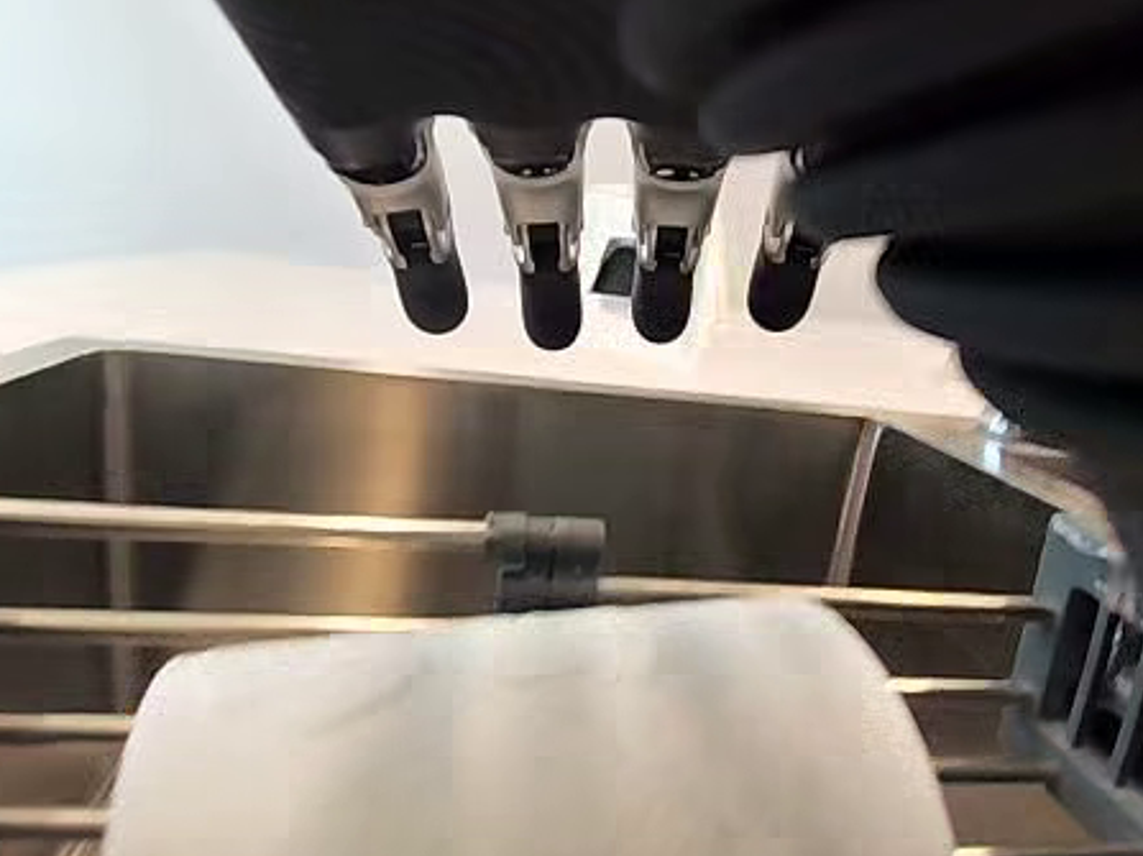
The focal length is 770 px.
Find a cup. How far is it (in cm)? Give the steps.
Location: (543, 765)
Edge pixels: (126, 758), (929, 758)
Size in pixels = 929 - 126 = 803 px
Actual size: about 8.3 cm
Depth = focal length * actual size / size in pixels = 770 * 8.3 / 803 = 8.0 cm
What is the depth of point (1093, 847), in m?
0.127
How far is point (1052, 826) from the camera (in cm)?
13.7
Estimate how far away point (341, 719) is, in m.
0.079
